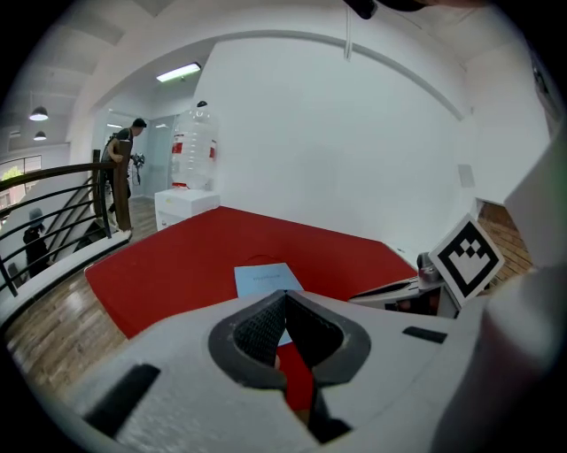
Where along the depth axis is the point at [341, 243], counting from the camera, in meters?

Somewhere near 0.669 m.

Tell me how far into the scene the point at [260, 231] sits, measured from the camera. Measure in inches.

Depth: 24.3 in.

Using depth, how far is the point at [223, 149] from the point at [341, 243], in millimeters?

Around 903 mm.

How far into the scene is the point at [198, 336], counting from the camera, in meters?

That's 0.045 m.

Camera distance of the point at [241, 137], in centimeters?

71.9 cm or so.

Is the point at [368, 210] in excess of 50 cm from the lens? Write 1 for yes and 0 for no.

1

